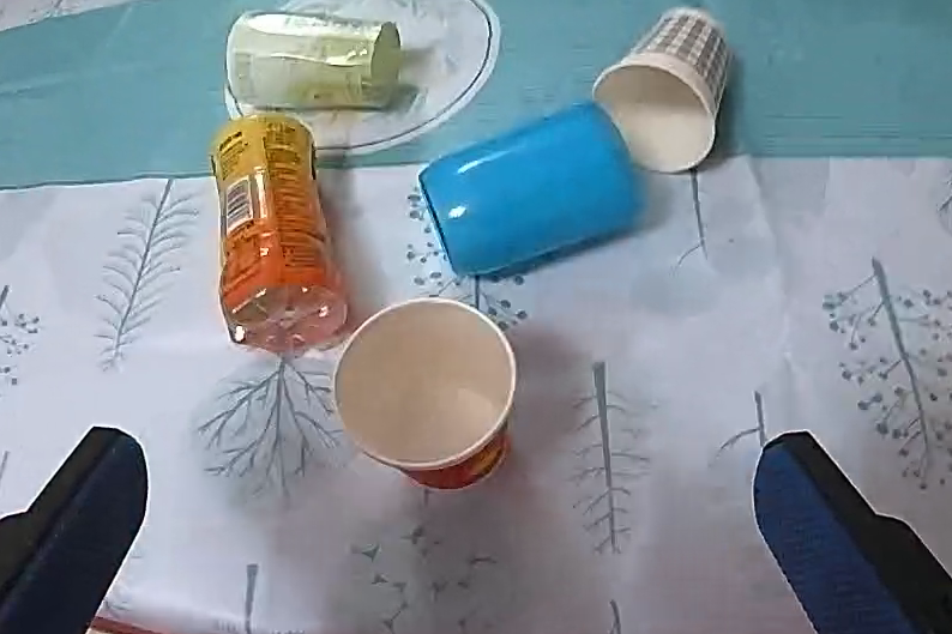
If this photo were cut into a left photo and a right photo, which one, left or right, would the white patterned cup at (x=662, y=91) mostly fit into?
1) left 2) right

2

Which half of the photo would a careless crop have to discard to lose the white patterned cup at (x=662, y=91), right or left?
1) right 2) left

1

